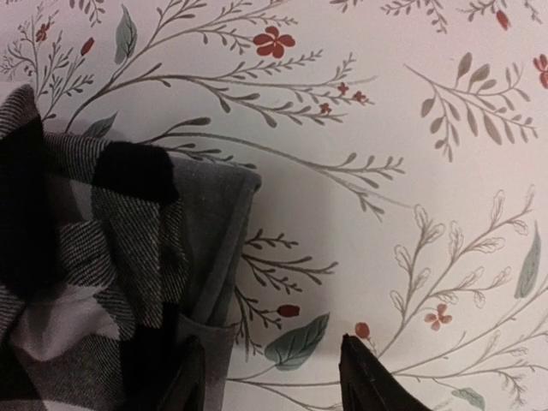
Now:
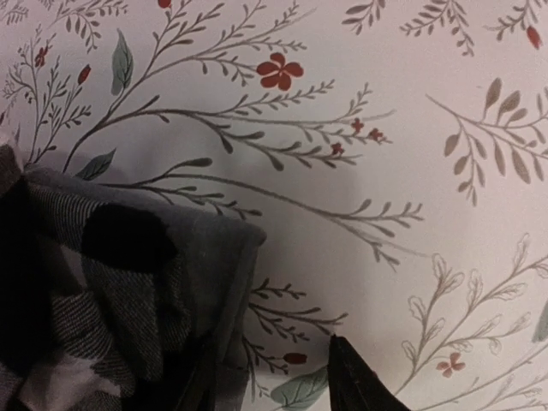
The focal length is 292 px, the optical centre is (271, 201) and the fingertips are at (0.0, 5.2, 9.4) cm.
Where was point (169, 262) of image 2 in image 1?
[171, 205]
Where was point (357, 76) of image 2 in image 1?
[343, 47]
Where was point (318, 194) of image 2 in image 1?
[309, 148]
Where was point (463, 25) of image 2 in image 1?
[437, 7]
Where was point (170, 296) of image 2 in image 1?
[171, 238]
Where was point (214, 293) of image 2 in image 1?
[210, 242]
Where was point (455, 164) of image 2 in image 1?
[431, 124]
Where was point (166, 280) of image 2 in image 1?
[168, 222]
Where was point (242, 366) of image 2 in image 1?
[236, 322]
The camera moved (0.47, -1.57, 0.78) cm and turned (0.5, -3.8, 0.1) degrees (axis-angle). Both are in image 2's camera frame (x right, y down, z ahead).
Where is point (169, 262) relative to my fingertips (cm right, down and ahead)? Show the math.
In image 1: (171, 205)
Lens distortion: small
With the camera's turn undone = (171, 205) rotated by (-0.5, 3.8, -0.1) degrees = (192, 208)
Shift in y = 208 - 262 = -54 px
Pixels from centre = 208 - 201 = 7 px
Depth = (focal length × move down - pixels from centre × move ahead) / shift = (292 × (-1.57) - 7 × 0.78) / (-54) = (-458.44 - 5.46) / (-54) = -463.9 / (-54) = 8.6 cm
Right of the camera ≈ -3.2 cm
Down from the camera ≈ 1.9 cm
From the fingertips = (right, down, depth) - fingertips = (-3.2, 1.9, 8.6) - (0.0, 5.2, 9.4) = (-3.2, -3.3, -0.8) cm
Between the fingers? no
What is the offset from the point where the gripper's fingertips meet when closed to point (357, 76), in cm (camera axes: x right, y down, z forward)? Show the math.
In image 1: (343, 47)
Lens distortion: too large to triangulate
Estimated depth ≈ 8.8 cm
Right of the camera ≈ 2.8 cm
Down from the camera ≈ -4.1 cm
From the fingertips = (right, down, depth) - fingertips = (2.8, -4.1, 8.8) - (0.0, 5.2, 9.4) = (2.8, -9.3, -0.6) cm
Between the fingers? no
